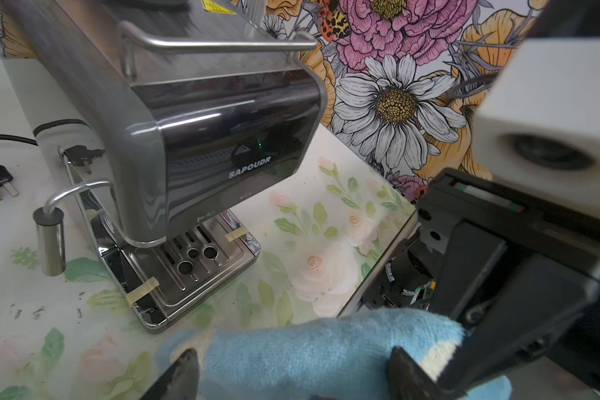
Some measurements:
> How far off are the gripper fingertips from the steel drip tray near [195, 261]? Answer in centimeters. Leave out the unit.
27.4
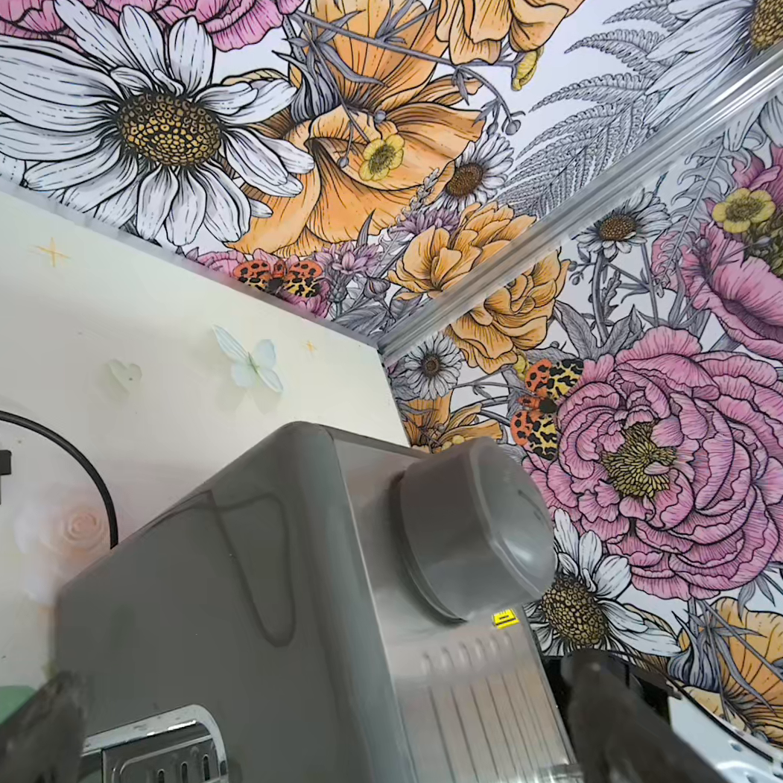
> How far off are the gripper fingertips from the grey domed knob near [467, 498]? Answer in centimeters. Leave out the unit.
13.3
